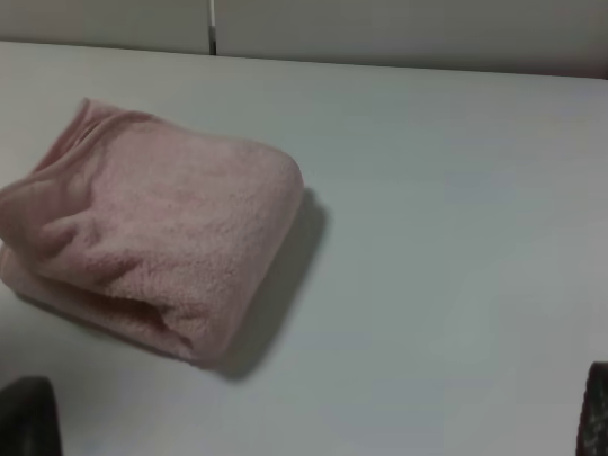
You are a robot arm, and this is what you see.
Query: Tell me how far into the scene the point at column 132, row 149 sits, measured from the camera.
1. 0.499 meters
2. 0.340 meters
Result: 1. 0.499 meters
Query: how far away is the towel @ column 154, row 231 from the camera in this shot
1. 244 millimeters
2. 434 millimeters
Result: 2. 434 millimeters
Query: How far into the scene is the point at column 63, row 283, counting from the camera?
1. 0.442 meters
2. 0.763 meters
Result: 1. 0.442 meters
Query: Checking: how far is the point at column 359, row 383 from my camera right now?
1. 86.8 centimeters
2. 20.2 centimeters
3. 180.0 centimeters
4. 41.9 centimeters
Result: 4. 41.9 centimeters
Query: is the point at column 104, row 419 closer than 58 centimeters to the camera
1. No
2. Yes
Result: 2. Yes
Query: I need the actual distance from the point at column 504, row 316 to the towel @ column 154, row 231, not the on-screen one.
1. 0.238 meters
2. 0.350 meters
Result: 1. 0.238 meters
